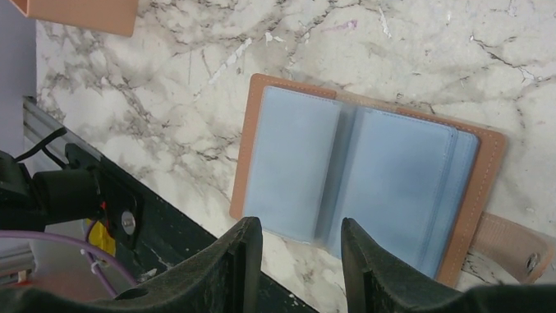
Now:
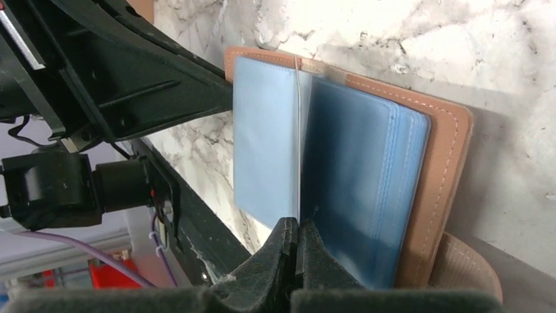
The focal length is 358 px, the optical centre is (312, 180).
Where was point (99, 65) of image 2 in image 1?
moved
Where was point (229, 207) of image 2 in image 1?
[223, 218]
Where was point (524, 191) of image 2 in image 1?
[512, 205]
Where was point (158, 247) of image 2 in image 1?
[95, 263]
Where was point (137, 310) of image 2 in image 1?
on the gripper
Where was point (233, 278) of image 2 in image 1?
on the gripper
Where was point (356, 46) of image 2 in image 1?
[392, 101]
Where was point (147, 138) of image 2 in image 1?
[93, 147]
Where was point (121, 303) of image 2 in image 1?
on the gripper
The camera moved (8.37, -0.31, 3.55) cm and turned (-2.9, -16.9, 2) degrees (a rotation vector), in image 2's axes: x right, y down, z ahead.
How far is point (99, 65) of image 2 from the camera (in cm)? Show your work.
Match in image 1: it moved, so can't triangulate
Depth: about 19.1 cm
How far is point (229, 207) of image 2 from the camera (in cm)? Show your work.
Match in image 1: (223, 218)
Lens distortion: small
Corrected for the turn = (223, 218) rotated by (2.9, 16.9, -2) degrees = (332, 200)
Shift in x = 332 - 229 = 103 px
Pixels from centre = 332 - 312 = 20 px
Depth = (focal length * move right - pixels from centre * move ahead) / shift = (358 * 8.37 - 20 * 3.55) / 103 = (2996.46 - 71) / 103 = 2925.46 / 103 = 28.4 cm
